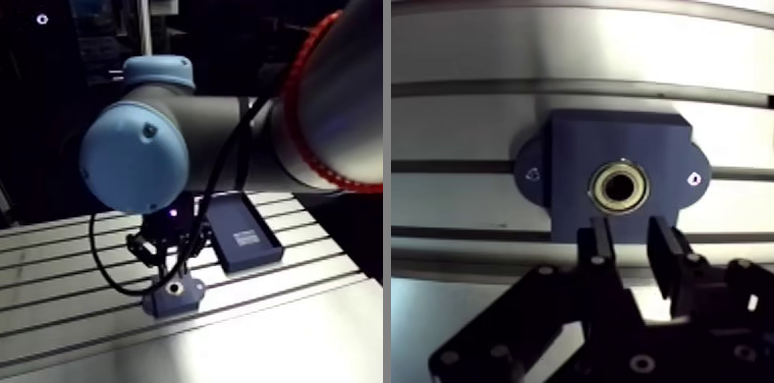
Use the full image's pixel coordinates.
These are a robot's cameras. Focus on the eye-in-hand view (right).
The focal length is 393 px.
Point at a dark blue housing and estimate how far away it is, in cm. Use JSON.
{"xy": [568, 153], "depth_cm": 20.4}
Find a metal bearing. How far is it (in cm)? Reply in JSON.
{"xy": [619, 186], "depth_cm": 21.4}
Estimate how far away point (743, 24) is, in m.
0.192
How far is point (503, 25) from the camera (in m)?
0.197
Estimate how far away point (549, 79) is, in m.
0.216
